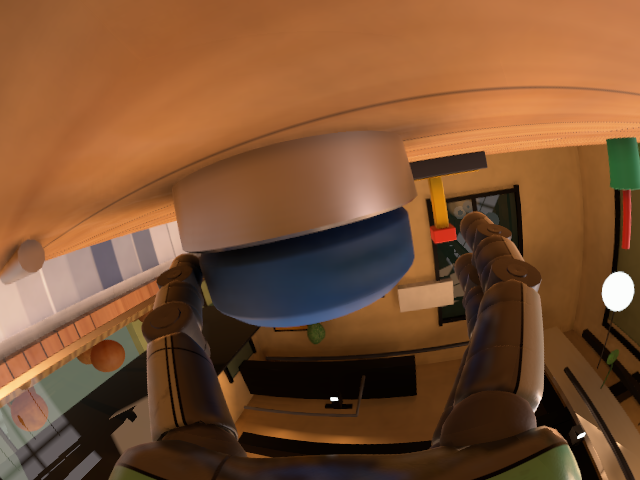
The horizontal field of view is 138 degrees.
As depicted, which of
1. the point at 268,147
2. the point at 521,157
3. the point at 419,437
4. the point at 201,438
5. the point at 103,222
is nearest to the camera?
the point at 201,438

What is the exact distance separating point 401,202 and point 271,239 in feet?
0.161

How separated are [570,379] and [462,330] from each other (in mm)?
2030

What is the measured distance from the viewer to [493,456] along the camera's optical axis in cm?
2.2

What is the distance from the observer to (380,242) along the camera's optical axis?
0.096m

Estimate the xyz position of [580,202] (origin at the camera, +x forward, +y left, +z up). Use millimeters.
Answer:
(2674, -4026, 580)

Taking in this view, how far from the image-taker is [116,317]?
80.6 cm

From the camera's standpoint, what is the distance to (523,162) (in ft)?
9.362

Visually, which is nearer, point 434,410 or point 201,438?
point 201,438

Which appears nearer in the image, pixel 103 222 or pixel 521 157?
pixel 103 222

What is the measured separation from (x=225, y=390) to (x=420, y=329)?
10.362 ft

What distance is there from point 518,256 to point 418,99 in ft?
0.206

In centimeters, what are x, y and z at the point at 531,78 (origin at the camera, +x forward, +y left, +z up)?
(3.8, -4.7, 3.6)

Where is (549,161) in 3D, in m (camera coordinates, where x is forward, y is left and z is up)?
(2.719, -3.321, 1.136)

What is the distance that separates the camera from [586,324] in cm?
265.6

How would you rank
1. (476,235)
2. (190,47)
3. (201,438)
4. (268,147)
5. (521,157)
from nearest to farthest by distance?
(190,47)
(201,438)
(268,147)
(476,235)
(521,157)

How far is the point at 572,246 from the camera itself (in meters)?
2.854

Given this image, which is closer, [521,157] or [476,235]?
[476,235]

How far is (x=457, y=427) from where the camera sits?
3.3 cm

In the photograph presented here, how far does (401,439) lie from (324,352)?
2054 millimetres

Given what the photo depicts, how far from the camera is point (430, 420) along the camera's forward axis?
2.744 m

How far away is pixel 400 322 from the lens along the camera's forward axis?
385.0 centimetres

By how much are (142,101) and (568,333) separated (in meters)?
5.626
